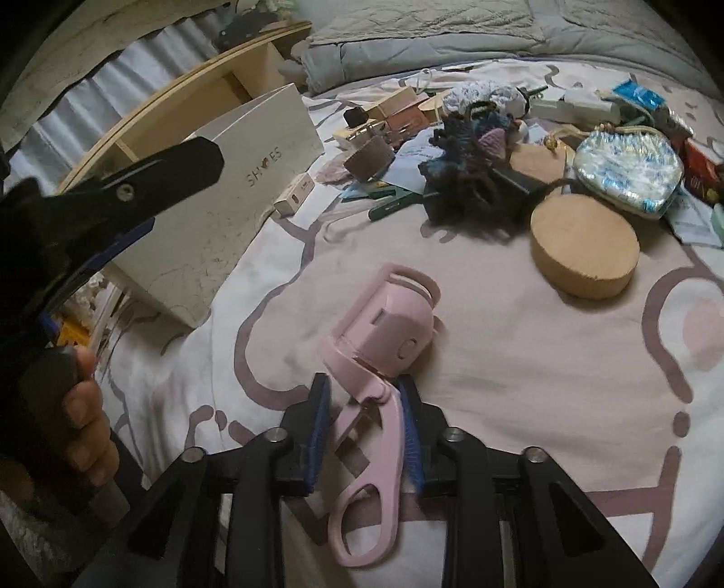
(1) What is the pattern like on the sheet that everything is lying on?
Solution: It has thick brown curving lines and dots over pale white and pinkish-beige areas.
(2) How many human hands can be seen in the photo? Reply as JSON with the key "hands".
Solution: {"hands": 1}
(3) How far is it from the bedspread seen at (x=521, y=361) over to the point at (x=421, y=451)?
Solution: Around 2.4 in.
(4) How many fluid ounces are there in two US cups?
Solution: 16 fluid ounces
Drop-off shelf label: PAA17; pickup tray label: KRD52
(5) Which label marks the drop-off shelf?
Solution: The drop-off shelf is labelled PAA17.
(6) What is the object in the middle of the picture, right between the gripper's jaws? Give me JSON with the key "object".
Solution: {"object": "pink eyelash curler"}
